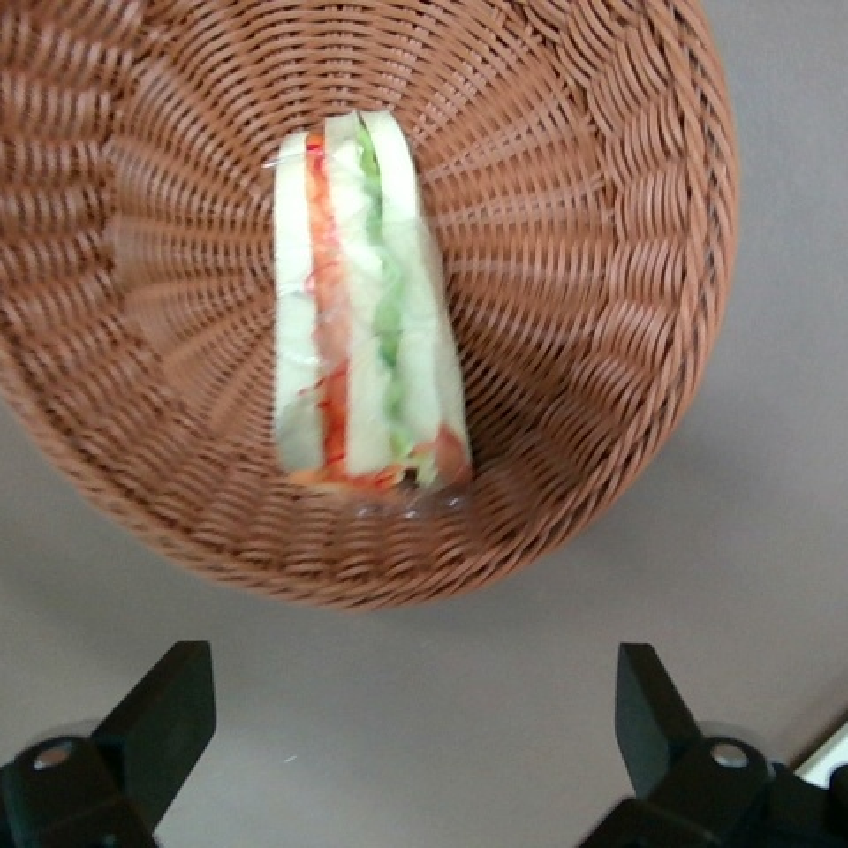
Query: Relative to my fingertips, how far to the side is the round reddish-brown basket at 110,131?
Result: 5.5 inches to the left, more or less.
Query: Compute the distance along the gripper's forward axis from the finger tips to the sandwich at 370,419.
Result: 1.4 inches or so.
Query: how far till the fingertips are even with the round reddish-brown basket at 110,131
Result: Approximately 6.0 inches.
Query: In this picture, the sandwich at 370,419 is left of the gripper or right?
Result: I'd say left.
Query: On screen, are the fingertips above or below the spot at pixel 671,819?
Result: The fingertips appear above the spot at pixel 671,819 in the photo.
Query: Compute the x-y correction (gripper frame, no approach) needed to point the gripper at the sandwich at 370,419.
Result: Go 0.6 inches to the left and 2.0 inches up.
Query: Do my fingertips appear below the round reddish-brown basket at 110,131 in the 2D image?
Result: Yes.
